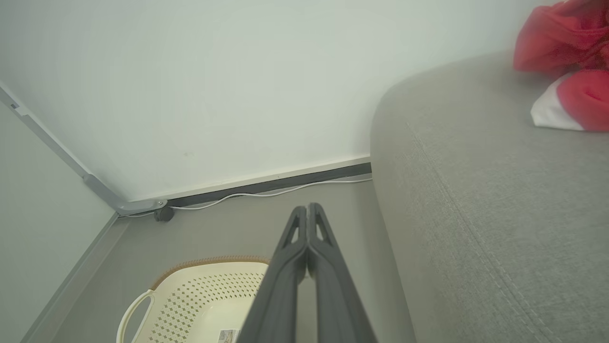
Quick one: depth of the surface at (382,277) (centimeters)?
53.3 cm

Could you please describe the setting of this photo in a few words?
Indoors, in the corner of a room

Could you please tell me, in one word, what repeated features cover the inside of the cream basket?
Holes

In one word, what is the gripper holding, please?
Nothing

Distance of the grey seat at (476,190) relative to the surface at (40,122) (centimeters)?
111.6 cm

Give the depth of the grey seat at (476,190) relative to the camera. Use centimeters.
21.7 cm

